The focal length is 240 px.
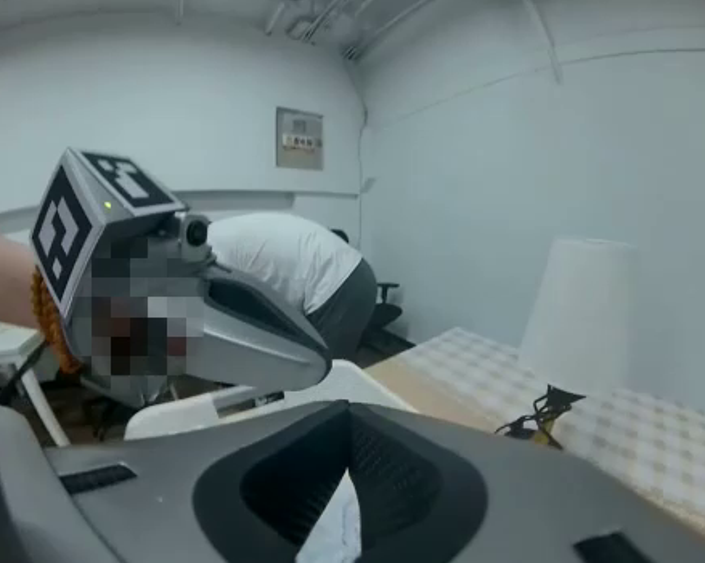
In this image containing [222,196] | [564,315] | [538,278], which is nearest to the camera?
[564,315]

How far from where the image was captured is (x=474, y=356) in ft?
2.193

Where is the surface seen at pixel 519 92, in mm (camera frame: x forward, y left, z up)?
(1052, -1015, 1143)

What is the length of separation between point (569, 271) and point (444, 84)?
77.39 inches

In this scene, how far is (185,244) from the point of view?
0.129m

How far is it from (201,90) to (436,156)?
1901 mm

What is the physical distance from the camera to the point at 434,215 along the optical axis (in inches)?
69.56

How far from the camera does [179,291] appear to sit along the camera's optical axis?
0.111 m

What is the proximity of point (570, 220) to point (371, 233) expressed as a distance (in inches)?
67.29

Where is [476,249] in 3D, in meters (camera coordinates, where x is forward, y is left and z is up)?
(1.530, -0.842, 0.215)

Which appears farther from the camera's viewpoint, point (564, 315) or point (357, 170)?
point (357, 170)

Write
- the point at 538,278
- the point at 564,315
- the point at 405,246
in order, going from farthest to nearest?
the point at 405,246
the point at 538,278
the point at 564,315

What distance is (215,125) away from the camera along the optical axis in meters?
1.526

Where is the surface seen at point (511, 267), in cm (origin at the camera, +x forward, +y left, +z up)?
(134.2, -98.7, 8.4)

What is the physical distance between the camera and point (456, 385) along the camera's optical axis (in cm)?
55.1

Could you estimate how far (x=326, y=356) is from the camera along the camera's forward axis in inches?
5.08

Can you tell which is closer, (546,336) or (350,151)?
(546,336)

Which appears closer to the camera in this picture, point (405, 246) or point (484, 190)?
point (484, 190)

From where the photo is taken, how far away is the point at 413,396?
0.526 meters

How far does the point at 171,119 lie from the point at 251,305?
2.098m

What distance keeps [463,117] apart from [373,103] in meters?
1.085

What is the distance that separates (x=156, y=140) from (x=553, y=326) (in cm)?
224.5

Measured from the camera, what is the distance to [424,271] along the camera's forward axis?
192.6 cm
